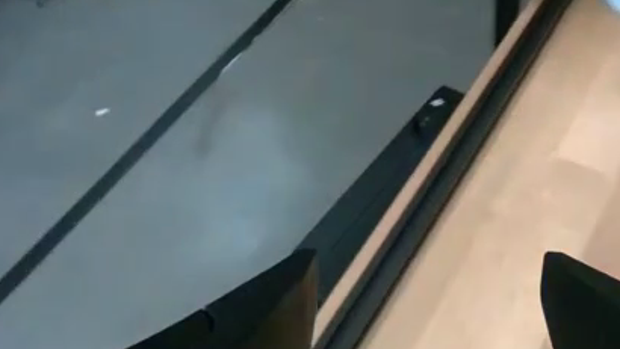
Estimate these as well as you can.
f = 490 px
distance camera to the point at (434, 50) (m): 1.7
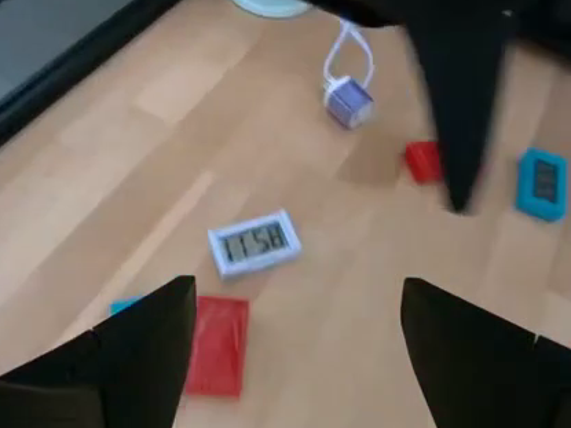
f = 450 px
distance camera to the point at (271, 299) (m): 0.3
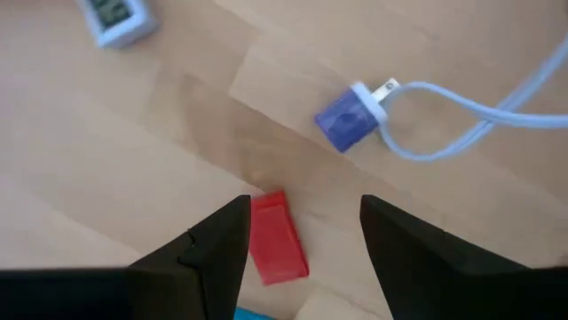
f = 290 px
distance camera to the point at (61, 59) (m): 0.2
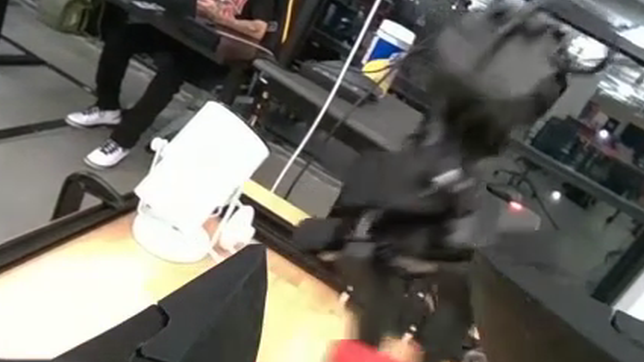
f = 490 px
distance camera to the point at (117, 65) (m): 2.5
